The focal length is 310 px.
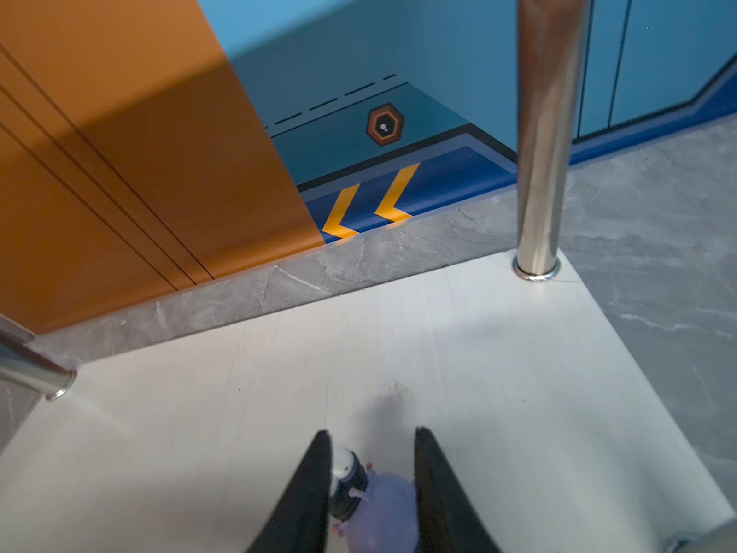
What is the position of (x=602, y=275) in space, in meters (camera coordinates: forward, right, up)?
(0.271, 0.208, 0.001)

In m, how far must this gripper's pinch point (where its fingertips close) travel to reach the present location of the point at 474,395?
0.103

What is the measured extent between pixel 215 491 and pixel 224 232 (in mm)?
343

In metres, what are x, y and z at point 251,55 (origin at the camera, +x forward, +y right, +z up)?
(0.315, -0.120, 0.211)

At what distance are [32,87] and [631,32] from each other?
63.1 cm

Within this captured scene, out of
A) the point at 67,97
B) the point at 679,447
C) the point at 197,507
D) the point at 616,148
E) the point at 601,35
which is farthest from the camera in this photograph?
the point at 616,148

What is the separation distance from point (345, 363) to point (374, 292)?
0.061 meters

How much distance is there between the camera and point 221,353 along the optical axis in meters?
0.273

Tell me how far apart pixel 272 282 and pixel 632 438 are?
385 millimetres

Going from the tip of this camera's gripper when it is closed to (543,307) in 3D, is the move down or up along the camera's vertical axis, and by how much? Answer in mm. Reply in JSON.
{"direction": "up", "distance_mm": 30}

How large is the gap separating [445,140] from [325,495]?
0.380 metres

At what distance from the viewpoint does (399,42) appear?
1.026 ft

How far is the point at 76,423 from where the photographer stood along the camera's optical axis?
0.915 feet

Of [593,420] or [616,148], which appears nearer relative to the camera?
[593,420]

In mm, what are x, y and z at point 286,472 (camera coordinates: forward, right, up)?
(189, -49, -109)

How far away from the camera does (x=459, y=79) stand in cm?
33.7

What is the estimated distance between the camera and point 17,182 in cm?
39.8

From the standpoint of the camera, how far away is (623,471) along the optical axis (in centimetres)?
13.7

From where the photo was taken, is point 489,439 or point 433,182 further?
point 433,182

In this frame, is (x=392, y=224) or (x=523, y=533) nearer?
(x=523, y=533)

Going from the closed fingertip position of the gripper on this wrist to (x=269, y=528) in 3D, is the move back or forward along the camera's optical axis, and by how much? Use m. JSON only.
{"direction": "back", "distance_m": 0.034}

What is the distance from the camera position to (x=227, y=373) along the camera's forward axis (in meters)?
0.255

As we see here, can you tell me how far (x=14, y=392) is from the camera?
460 millimetres

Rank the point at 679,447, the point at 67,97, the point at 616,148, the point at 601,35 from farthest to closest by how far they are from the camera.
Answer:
the point at 616,148 > the point at 67,97 > the point at 601,35 > the point at 679,447

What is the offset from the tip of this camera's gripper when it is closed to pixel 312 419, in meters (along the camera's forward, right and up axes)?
(0.109, -0.039, -0.038)

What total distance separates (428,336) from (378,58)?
0.904 feet

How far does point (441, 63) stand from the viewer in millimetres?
326
